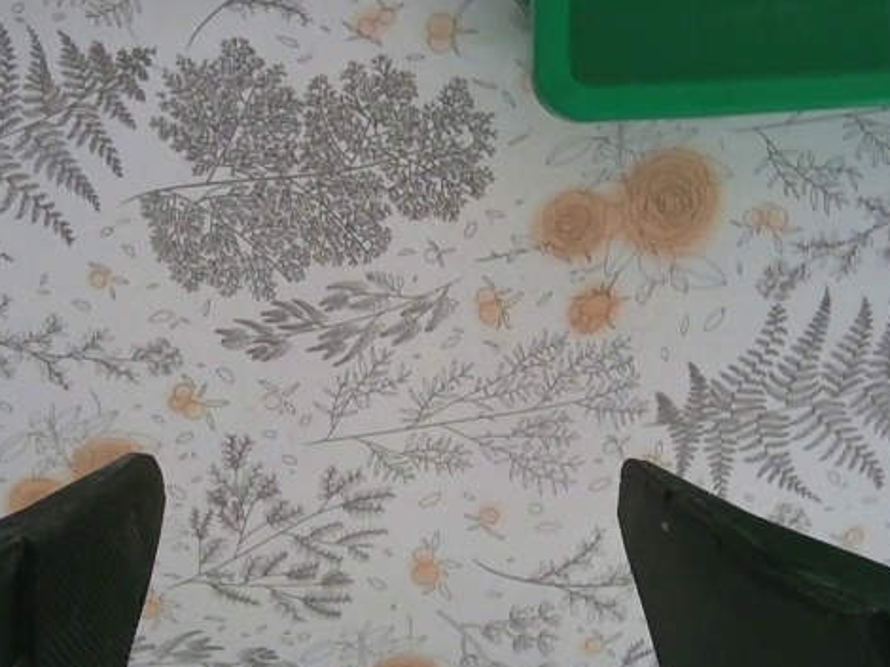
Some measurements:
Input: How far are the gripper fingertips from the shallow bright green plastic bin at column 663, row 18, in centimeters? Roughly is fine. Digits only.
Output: 25
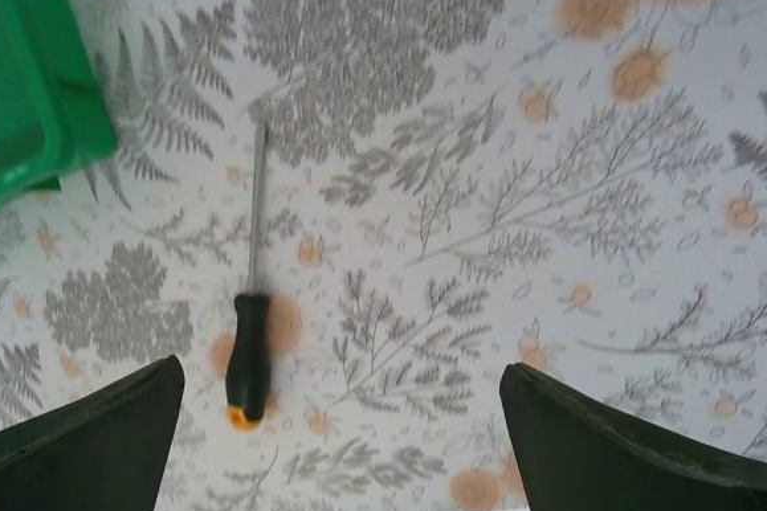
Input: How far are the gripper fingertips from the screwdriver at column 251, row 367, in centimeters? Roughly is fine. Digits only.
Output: 18
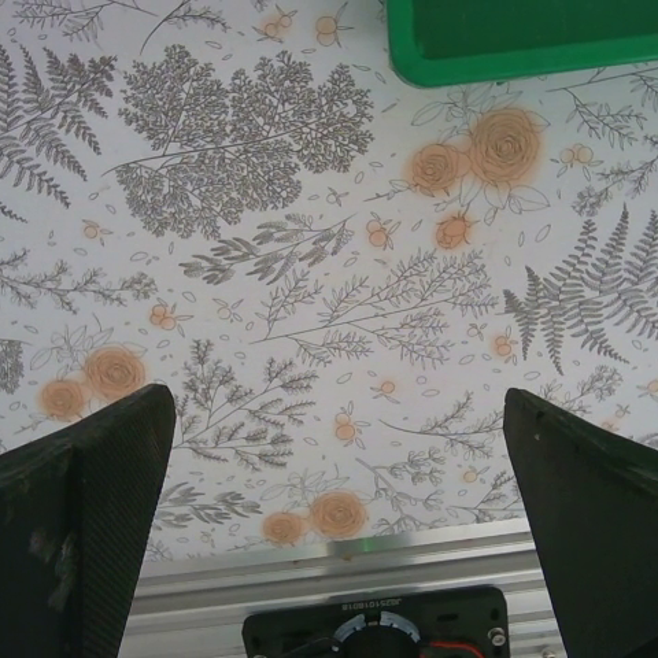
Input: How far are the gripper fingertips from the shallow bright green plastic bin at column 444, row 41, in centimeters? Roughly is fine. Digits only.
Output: 24
